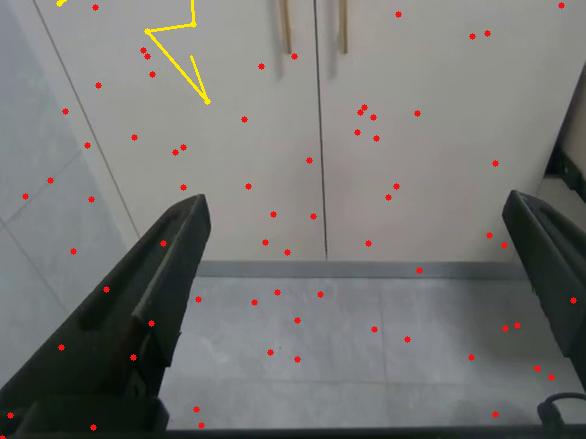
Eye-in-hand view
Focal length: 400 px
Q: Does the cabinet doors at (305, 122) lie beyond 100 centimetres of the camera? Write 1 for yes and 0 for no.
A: 0
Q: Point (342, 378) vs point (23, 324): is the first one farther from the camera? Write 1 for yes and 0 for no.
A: 1
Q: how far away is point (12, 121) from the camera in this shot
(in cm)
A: The camera is 60.1 centimetres from point (12, 121).
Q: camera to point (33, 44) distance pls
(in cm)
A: Looks like 63.3 centimetres.
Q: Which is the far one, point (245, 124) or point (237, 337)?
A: Point (237, 337).
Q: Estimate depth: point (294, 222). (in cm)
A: It's 83.1 centimetres away.
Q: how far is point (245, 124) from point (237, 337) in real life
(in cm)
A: Looks like 47.7 centimetres.
